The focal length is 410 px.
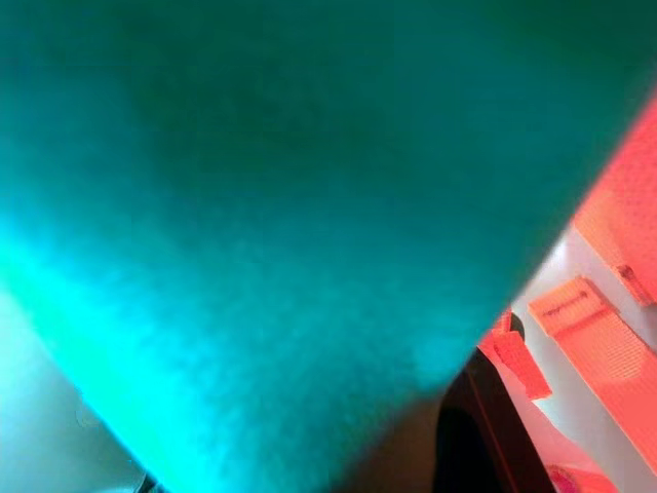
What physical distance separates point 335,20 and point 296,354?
4.8 centimetres

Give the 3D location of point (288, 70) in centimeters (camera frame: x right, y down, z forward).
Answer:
(-0.5, -2.5, 5.8)

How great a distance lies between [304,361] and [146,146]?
0.038 metres

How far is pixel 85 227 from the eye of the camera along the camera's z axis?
0.183 ft

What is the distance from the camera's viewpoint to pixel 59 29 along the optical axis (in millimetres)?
52

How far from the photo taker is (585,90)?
0.065 meters

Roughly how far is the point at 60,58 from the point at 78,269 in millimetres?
28

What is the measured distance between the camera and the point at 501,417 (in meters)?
0.062

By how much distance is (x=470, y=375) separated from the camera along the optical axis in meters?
0.065

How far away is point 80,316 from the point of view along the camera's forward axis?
0.191ft

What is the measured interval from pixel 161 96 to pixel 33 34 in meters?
0.016

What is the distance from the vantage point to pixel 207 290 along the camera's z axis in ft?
0.187

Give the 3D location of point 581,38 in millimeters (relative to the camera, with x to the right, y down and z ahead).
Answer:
(42, -33, 64)

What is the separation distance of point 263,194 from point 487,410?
47mm

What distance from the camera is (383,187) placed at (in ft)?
0.199

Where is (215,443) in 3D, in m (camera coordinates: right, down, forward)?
(-0.015, 0.028, 0.057)

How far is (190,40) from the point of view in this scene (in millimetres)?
56

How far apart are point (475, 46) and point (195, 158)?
4.5 cm
